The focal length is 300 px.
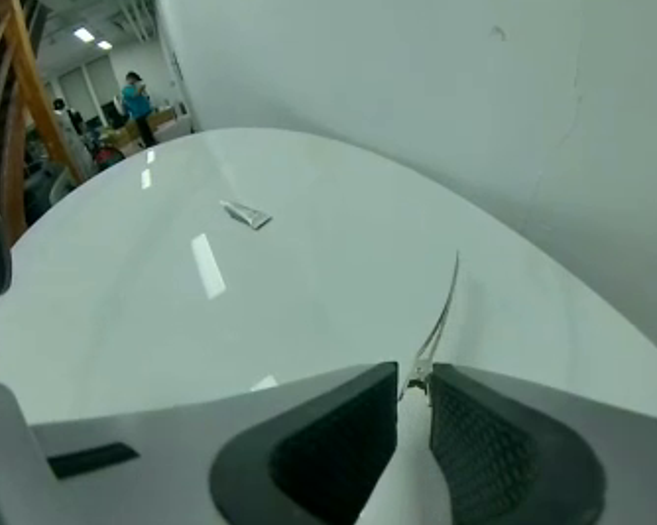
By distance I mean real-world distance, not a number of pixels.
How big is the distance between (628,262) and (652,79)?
0.368 ft

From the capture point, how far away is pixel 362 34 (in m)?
0.230

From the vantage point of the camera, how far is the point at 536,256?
0.154 m

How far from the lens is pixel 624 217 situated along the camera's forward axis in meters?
0.112

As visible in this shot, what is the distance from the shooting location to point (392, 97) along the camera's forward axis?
243mm

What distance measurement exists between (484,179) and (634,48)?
0.137m

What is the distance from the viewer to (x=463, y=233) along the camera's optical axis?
186 mm

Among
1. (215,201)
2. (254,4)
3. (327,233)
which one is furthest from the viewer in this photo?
(254,4)

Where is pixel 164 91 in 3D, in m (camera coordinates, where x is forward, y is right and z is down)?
(5.451, -3.520, -3.258)

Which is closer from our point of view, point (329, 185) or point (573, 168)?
point (573, 168)

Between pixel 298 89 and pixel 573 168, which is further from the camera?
pixel 298 89

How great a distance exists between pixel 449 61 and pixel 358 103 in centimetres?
14.2

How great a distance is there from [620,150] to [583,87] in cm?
4.1

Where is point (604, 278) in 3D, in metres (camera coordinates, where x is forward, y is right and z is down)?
(0.142, 0.180, 0.017)

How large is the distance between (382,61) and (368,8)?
4.9cm

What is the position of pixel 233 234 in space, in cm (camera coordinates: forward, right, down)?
(27.5, -8.6, -2.3)

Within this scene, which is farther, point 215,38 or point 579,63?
point 215,38

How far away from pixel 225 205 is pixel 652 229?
36.6cm

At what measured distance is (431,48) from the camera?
6.84 inches

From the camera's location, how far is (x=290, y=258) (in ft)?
0.744

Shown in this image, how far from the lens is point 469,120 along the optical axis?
18.1 cm

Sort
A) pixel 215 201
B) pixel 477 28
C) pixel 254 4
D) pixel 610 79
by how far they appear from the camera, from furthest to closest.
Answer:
pixel 254 4, pixel 215 201, pixel 477 28, pixel 610 79

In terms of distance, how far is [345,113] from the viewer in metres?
0.331
